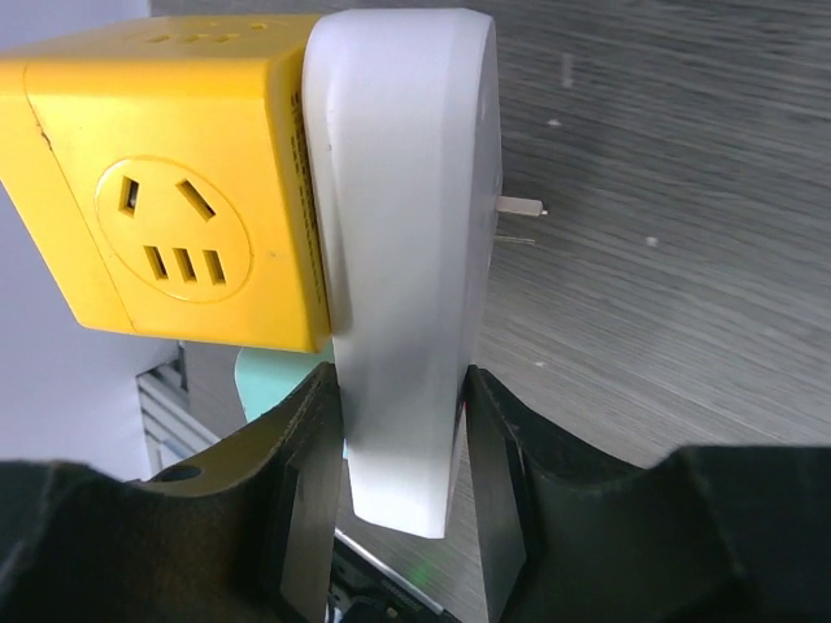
Operator: Is the end effector's horizontal position to the right of the yellow cube socket? Write 1 for yes and 0 for no.
Robot: 1
Operator: State whether the white plug lies to the right or left of the yellow cube socket as seen in the image.
Robot: Right
